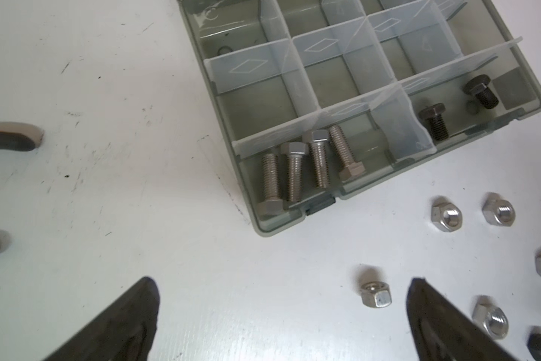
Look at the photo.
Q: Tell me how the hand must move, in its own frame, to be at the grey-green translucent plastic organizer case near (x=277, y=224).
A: left: 0.4 cm, then down: 3.9 cm, then forward: 7.7 cm
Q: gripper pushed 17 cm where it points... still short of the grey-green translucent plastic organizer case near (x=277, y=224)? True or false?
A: false
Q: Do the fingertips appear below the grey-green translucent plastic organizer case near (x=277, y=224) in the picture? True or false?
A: true
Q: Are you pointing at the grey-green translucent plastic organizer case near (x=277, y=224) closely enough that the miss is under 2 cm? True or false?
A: false
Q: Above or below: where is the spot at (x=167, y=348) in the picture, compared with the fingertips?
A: below
